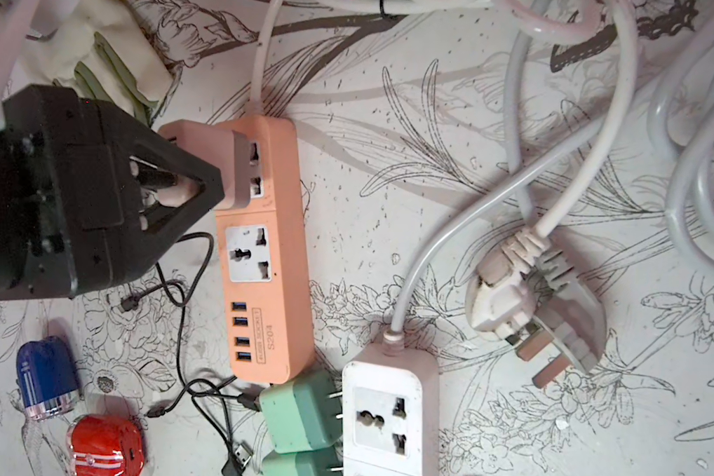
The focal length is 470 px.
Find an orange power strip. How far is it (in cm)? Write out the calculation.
Location: (261, 231)
Edges: (221, 253), (305, 246)
Span in the image = √((305 - 221)² + (253 - 246)²) = 84 px
Real span ≈ 5.5 cm
Depth = focal length × real span / span in the image = 470 × 5.5 / 84 = 30.8 cm
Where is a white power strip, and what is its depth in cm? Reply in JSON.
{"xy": [388, 383], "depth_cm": 26.3}
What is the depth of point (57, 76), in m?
0.416
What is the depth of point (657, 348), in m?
0.228
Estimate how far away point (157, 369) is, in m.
0.400
